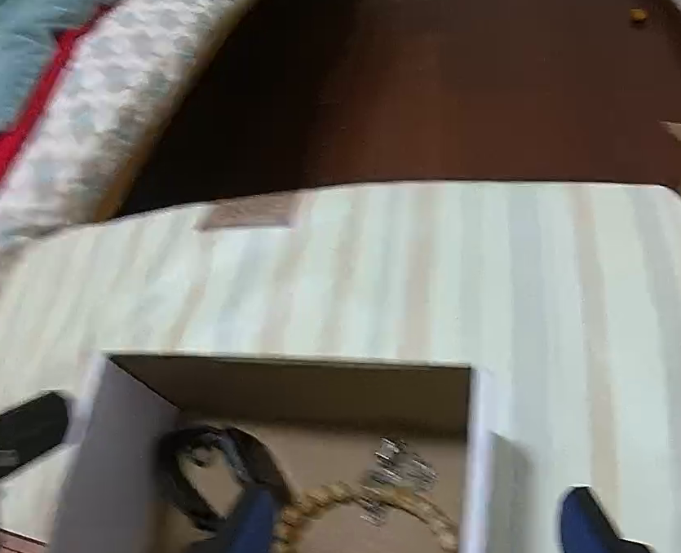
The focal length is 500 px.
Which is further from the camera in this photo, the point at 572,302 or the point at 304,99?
the point at 304,99

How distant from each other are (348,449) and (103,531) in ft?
0.421

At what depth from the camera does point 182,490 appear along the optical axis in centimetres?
23.0

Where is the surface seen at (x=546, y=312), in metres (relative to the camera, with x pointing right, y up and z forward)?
(0.105, -0.017, 0.243)

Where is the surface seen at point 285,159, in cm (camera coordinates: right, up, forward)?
(-12.8, 26.3, 110.5)

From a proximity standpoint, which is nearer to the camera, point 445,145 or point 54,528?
point 54,528

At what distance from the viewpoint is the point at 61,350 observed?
12.89 inches

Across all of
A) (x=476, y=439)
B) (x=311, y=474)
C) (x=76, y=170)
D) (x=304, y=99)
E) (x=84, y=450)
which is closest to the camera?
(x=476, y=439)

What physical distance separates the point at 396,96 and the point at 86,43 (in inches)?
28.53

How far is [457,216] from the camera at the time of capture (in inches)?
11.63

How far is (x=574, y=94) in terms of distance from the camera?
1.023 m

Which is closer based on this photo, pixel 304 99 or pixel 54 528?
pixel 54 528

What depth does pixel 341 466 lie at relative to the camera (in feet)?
0.735

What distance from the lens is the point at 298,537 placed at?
0.209 metres

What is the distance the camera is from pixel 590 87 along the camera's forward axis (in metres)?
1.028

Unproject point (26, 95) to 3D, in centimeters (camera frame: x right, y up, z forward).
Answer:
(-42.4, 25.7, 54.8)

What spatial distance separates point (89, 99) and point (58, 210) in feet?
0.561

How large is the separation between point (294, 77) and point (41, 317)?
1134 mm

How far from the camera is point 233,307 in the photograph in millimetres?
300

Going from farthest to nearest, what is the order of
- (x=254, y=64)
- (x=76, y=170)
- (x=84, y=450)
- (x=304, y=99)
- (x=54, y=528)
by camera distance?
1. (x=254, y=64)
2. (x=304, y=99)
3. (x=76, y=170)
4. (x=84, y=450)
5. (x=54, y=528)

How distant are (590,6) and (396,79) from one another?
0.729 metres

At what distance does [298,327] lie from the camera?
0.916 ft

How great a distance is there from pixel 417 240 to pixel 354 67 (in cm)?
113.1
